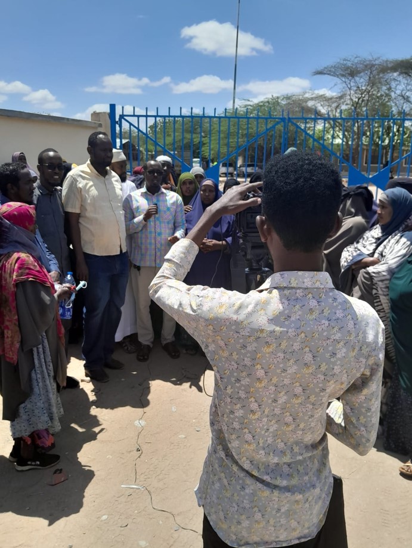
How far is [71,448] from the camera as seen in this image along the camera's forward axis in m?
2.77

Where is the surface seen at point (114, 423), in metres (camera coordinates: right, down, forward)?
(-0.67, 1.09, 3.05)

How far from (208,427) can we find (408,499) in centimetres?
131

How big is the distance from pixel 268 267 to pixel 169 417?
1528 mm

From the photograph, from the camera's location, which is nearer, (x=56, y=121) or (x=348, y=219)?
(x=348, y=219)

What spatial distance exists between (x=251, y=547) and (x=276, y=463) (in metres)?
0.28

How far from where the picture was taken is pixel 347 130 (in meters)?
22.8

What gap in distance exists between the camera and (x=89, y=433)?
2.93 meters

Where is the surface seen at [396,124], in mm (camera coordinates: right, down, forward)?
(9689, -7570, 21156)

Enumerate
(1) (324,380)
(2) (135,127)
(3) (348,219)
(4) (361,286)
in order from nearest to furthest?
(1) (324,380), (4) (361,286), (3) (348,219), (2) (135,127)

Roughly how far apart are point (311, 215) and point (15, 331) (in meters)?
1.91

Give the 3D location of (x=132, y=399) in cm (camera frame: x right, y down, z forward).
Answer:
(-60, 101, 337)

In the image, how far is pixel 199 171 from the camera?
6348 mm

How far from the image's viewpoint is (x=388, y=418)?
2775mm

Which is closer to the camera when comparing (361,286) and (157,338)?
(361,286)

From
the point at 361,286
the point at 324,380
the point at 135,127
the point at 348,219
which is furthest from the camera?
the point at 135,127

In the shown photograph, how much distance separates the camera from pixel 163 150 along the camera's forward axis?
713 cm

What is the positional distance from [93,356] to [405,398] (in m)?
2.47

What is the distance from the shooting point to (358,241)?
338 centimetres

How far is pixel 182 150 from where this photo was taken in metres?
6.32

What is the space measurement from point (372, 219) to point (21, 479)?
336cm

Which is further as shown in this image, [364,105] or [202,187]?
[364,105]

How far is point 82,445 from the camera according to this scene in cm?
280
